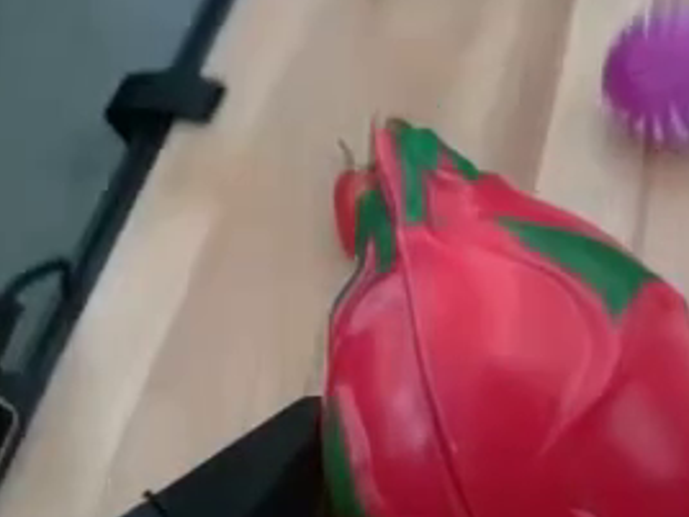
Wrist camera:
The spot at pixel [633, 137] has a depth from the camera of 0.339 meters.
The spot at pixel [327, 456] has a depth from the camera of 0.089 meters.
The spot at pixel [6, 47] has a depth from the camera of 1.885 meters.
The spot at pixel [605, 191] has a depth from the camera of 0.335 meters.
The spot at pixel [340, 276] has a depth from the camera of 0.348 meters.
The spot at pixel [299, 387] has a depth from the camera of 0.325 meters.
